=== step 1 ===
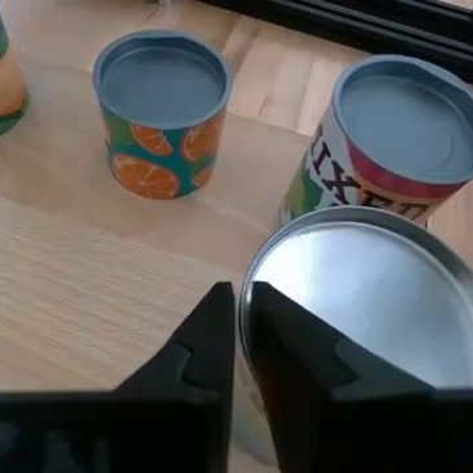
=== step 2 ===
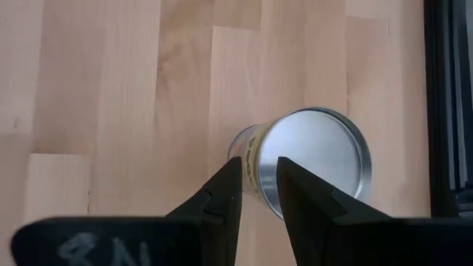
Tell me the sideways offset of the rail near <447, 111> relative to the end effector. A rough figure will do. That's 0.21 m right.
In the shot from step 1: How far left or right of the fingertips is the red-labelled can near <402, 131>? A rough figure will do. 0.07 m right to line up with the red-labelled can near <402, 131>.
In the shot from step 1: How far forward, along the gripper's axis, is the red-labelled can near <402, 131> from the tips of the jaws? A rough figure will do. Around 0.08 m to go.
